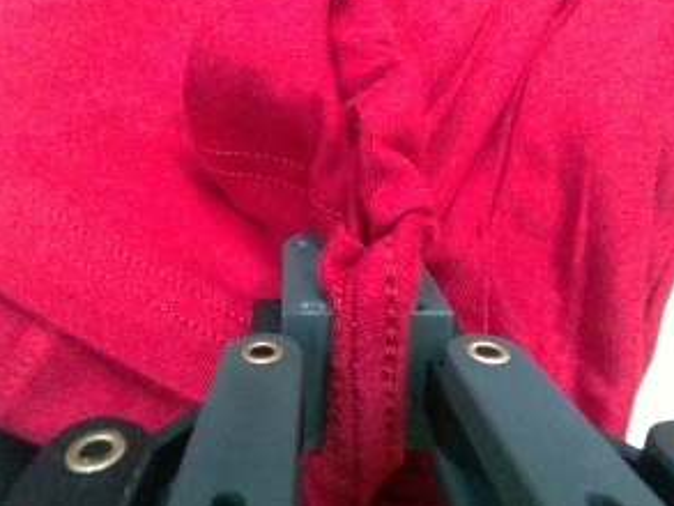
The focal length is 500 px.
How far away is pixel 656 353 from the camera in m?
0.125

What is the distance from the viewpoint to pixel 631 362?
0.113 m

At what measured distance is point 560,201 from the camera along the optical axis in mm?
130

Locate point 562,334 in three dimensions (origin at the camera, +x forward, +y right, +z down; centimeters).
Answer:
(12.2, 5.3, 1.9)

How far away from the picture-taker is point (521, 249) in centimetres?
12.9

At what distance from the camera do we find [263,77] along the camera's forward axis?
0.115 m

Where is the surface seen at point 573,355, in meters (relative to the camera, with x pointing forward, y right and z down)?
(0.120, 0.054, 0.024)

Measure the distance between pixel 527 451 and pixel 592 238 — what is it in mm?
81

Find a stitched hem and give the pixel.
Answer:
(376, 313)

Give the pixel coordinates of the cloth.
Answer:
(97, 141)

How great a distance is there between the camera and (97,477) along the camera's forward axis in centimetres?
5.2

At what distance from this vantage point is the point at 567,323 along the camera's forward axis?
123 mm

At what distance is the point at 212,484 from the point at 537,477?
34 mm

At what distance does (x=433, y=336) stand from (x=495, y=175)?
7.0cm

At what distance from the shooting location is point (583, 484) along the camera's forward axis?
0.174 feet
